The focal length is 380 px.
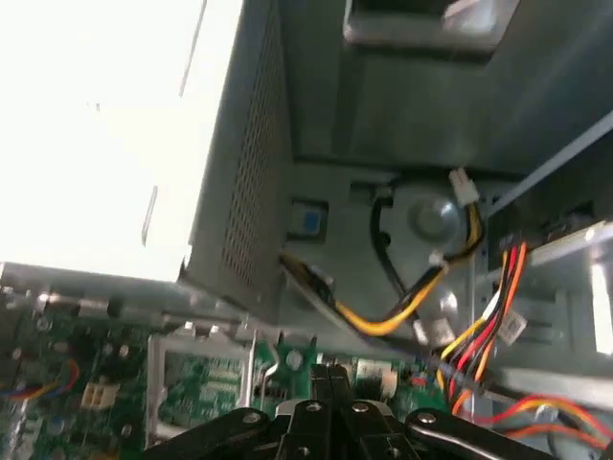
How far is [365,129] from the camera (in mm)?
187

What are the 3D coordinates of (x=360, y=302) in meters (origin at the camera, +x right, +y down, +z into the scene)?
(0.030, 0.037, 0.208)

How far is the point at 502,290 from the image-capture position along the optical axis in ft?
0.52

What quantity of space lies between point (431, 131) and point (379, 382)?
12.0 centimetres

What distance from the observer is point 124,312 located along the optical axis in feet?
0.67

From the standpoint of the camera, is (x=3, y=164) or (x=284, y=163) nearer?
(x=3, y=164)

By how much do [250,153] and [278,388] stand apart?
0.421ft

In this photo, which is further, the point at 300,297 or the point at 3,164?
the point at 300,297

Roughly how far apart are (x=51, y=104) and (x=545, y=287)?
22.0cm

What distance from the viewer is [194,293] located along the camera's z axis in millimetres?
77

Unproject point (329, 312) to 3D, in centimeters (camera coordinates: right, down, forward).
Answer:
(1.1, 3.8, 18.5)

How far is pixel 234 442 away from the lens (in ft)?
0.31

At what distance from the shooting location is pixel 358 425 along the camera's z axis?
0.331ft

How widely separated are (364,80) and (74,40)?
0.11 meters

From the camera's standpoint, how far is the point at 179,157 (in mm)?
64

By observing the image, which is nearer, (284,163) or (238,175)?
(238,175)

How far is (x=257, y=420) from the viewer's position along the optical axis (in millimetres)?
102
